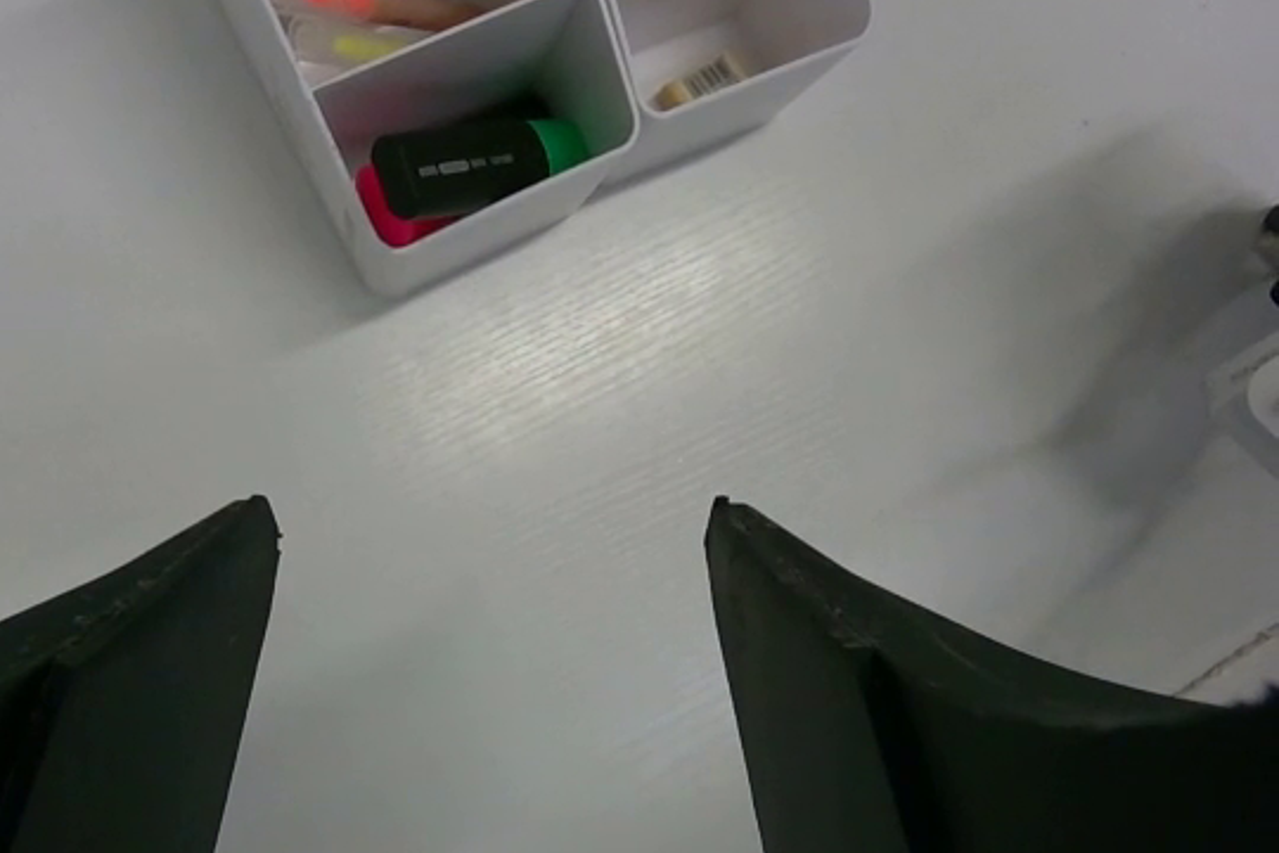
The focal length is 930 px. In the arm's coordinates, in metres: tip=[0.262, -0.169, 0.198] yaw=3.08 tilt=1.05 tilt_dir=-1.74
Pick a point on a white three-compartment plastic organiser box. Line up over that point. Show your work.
White three-compartment plastic organiser box: at (498, 27)
Going straight down, the gripper lands at: (411, 546)
Gap right in the picture ~ 0.017 m
Gap up in the picture ~ 0.152 m
Picture right, in the arm's axes = (cos(yaw), sin(yaw)) = (cos(3.08), sin(3.08)) = (-0.998, 0.062)
Picture up, in the arm's axes = (-sin(yaw), cos(yaw)) = (-0.062, -0.998)
Move = gap right * picture right + gap up * picture up = 0.017 * (-0.998, 0.062) + 0.152 * (-0.062, -0.998) = (-0.026, -0.151) m
New position = tip + move = (0.262, -0.169) + (-0.026, -0.151) = (0.236, -0.320) m
Distance to move = sqrt((-0.026)**2 + (-0.151)**2) = 0.153 m
Lined up to begin with (within 0.02 m)? 0.153 >= 0.02, so no
